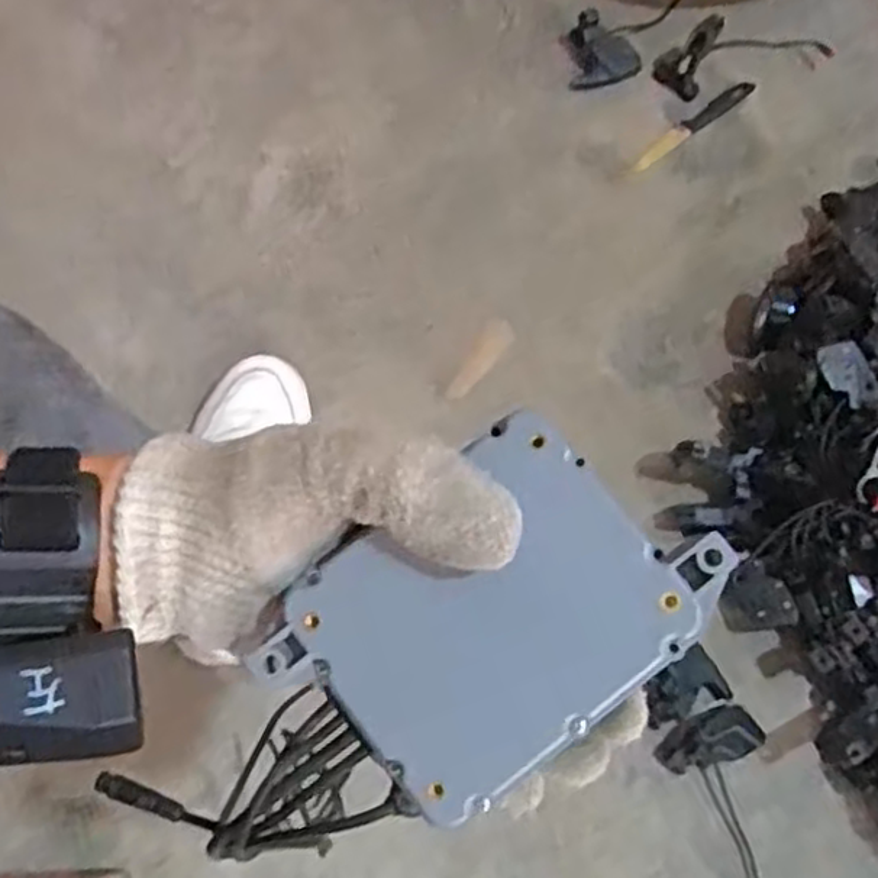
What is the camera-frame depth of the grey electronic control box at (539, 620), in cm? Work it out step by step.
Edge pixels: (407, 798), (727, 541)
Actual size parallel to the image plane ~ 12.1 cm
Apparent size = sqrt((727 - 407)**2 + (798 - 541)**2) = 410 px
Focal length ~ 930 px
Distance = focal length * actual size / apparent size = 930 * 12.1 / 410 = 27.4 cm
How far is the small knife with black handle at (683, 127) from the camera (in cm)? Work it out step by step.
Edge pixels: (627, 173), (754, 84)
Actual size parallel to the image plane ~ 16.4 cm
Apparent size = sqrt((754 - 627)**2 + (173 - 84)**2) = 155 px
Distance = focal length * actual size / apparent size = 930 * 16.4 / 155 = 98.4 cm
